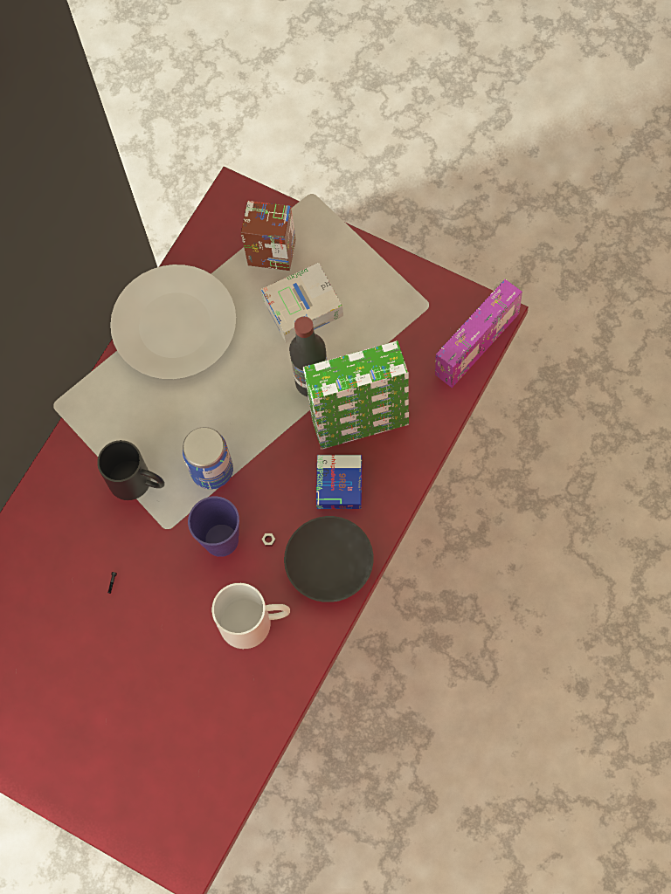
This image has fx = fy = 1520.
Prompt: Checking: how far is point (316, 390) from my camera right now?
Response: 2.39m

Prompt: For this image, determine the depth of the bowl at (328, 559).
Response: 2.52m

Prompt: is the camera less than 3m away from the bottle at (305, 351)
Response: yes

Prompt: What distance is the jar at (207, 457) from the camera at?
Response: 2.47m

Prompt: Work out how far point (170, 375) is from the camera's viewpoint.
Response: 2.63m

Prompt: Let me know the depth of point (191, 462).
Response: 2.47m

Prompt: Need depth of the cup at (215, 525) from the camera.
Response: 2.55m

